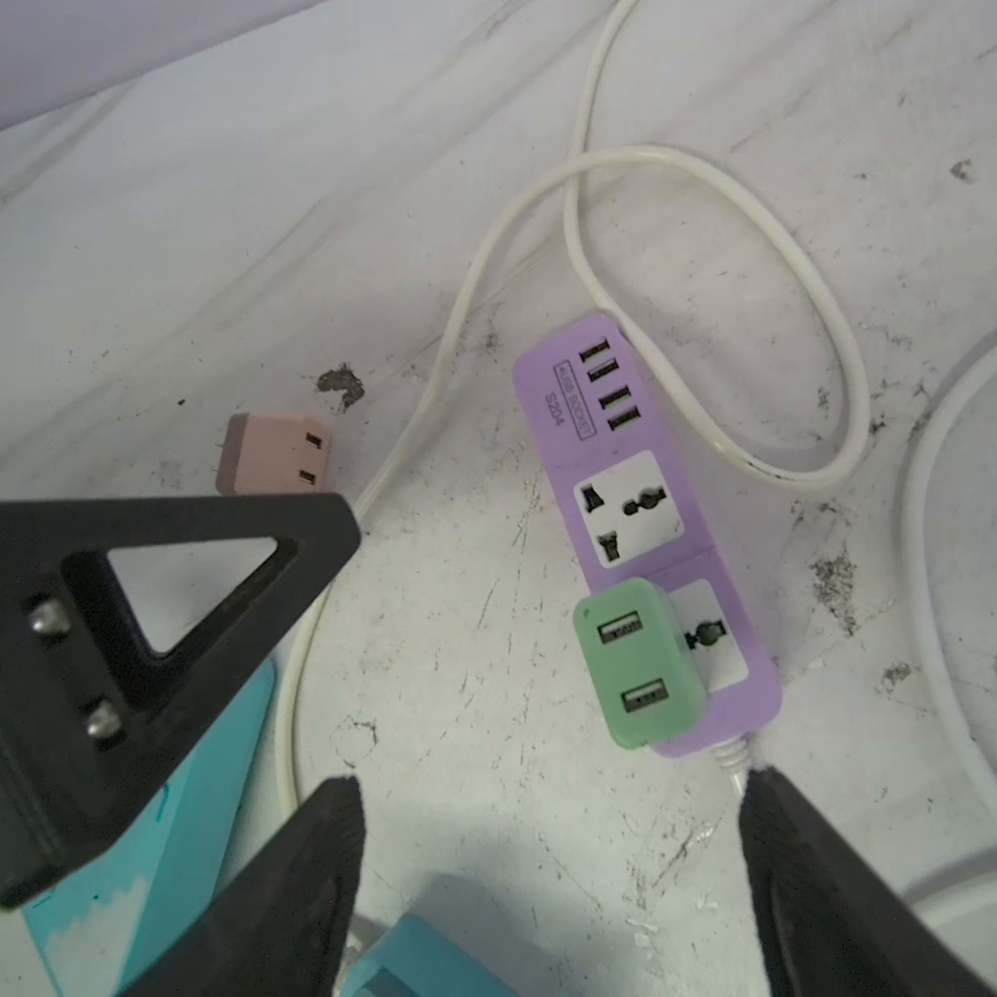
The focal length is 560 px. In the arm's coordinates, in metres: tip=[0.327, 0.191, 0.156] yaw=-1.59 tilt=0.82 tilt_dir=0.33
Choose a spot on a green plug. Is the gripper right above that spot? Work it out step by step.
Green plug: pixel (630, 635)
Spot straight below the gripper: (619, 748)
Offset right in the picture ≈ 0.003 m
Offset up in the picture ≈ 0.028 m
Picture right, in the arm's axes = (cos(yaw), sin(yaw)) = (cos(-1.59), sin(-1.59)) = (-0.019, -1.000)
Picture up, in the arm's axes = (-sin(yaw), cos(yaw)) = (1.000, -0.019)
Move = offset right × picture right + offset up × picture up = 0.003 × (-0.019, -1.000) + 0.028 × (1.000, -0.019) = (0.028, -0.004) m
New position = tip + move = (0.327, 0.191) + (0.028, -0.004) = (0.355, 0.187) m
Length of the move = √(0.028² + (-0.004)²) = 0.028 m
Lined up (within 0.02 m)? 0.028 ≥ 0.02, so no
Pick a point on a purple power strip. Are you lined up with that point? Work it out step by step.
Purple power strip: pixel (601, 434)
Spot straight below the gripper: (619, 748)
Offset right in the picture ≈ -0.012 m
Offset up in the picture ≈ 0.102 m
Picture right, in the arm's axes = (cos(yaw), sin(yaw)) = (cos(-1.59), sin(-1.59)) = (-0.019, -1.000)
Picture up, in the arm's axes = (-sin(yaw), cos(yaw)) = (1.000, -0.019)
Move = offset right × picture right + offset up × picture up = -0.012 × (-0.019, -1.000) + 0.102 × (1.000, -0.019) = (0.102, 0.010) m
New position = tip + move = (0.327, 0.191) + (0.102, 0.010) = (0.429, 0.201) m
Length of the move = √(0.102² + 0.010²) = 0.102 m
Lined up (within 0.02 m)? 0.102 ≥ 0.02, so no
